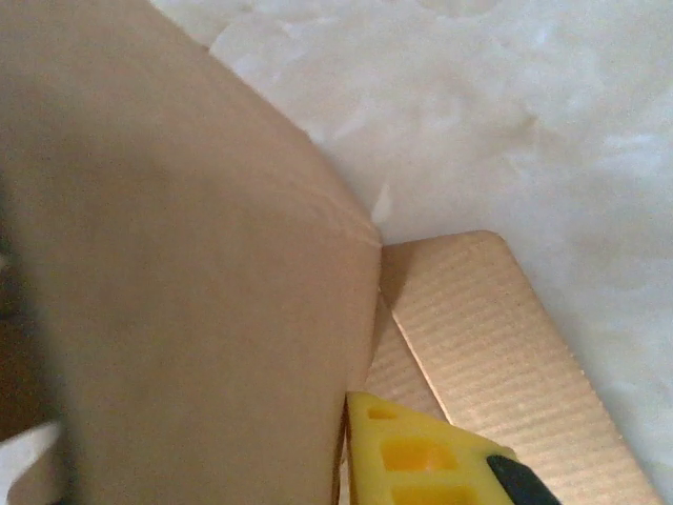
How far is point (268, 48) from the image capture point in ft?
0.581

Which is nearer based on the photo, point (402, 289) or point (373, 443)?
point (373, 443)

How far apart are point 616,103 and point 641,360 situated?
0.273ft

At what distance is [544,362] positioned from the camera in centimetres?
13.8

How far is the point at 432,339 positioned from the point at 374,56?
4.37 inches

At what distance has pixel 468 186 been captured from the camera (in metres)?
0.149

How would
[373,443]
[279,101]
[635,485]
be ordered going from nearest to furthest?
1. [373,443]
2. [635,485]
3. [279,101]

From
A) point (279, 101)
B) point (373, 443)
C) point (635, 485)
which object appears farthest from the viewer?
point (279, 101)

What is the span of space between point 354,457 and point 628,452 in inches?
4.51

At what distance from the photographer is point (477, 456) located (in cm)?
6.3

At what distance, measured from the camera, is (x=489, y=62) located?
0.484 feet

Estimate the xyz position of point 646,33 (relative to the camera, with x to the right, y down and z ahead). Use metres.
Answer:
(0.100, -0.072, 0.132)

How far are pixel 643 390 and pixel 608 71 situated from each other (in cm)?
10.4

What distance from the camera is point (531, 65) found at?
143 millimetres

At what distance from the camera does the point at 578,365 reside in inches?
5.31

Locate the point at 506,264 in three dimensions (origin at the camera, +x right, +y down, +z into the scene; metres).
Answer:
(0.059, 0.003, 0.143)

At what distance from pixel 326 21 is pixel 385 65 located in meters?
0.033

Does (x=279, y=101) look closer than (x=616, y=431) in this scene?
No

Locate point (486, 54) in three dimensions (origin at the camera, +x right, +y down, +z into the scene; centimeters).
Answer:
(5.4, -7.3, 14.8)

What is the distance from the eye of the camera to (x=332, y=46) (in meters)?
0.167

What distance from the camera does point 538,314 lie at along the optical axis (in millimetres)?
139

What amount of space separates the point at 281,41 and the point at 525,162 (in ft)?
0.366

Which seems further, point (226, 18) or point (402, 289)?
point (226, 18)
